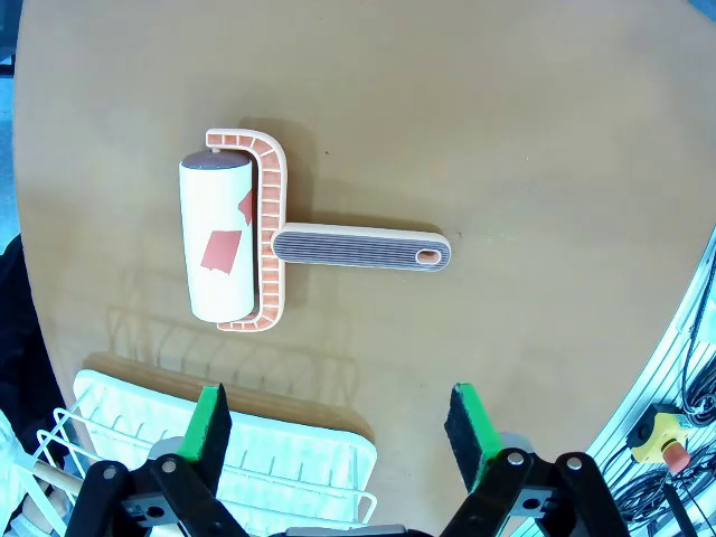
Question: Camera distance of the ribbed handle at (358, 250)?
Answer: around 24.9 centimetres

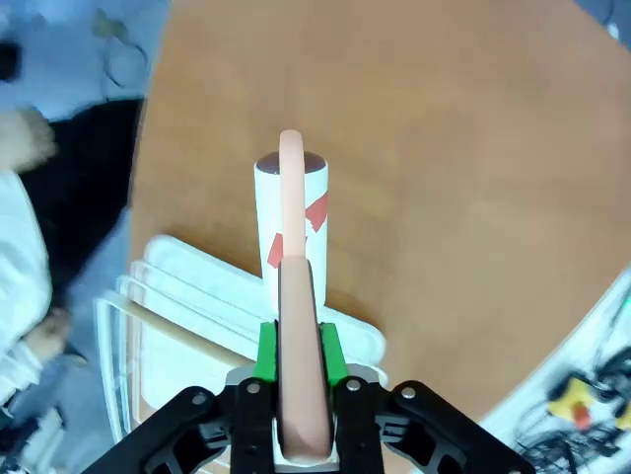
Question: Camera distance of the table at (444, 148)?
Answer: around 30.9 centimetres

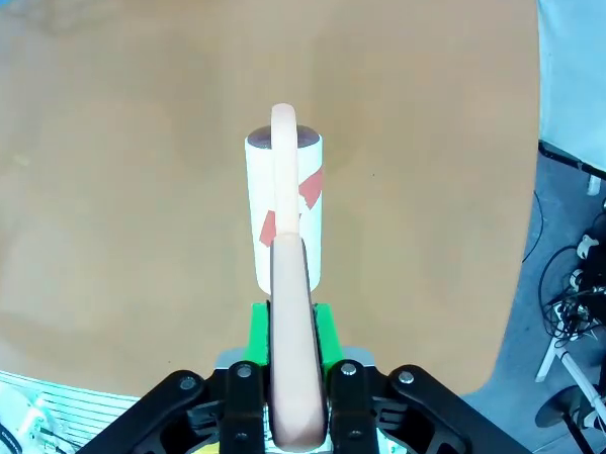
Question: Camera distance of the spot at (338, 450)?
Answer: around 7.9 centimetres

